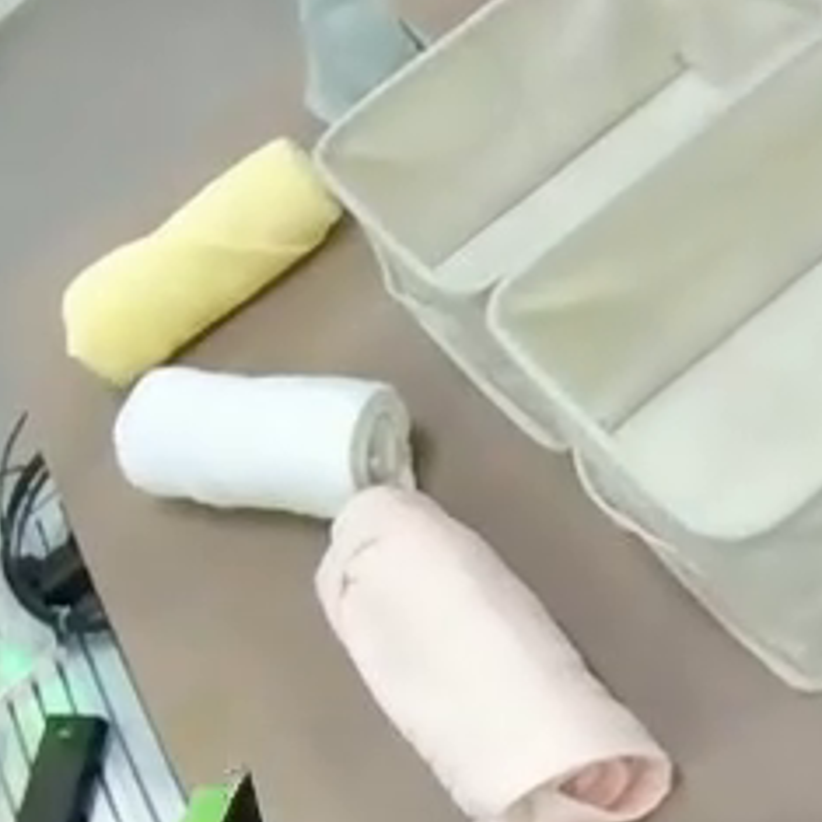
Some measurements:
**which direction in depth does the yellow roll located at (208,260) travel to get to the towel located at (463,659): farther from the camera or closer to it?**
closer

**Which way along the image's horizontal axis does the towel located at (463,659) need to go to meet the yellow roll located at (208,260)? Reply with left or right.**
left

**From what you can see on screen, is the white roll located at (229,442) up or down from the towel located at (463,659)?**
up

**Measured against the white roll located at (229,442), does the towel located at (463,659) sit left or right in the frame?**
right

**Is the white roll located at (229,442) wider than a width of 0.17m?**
nope

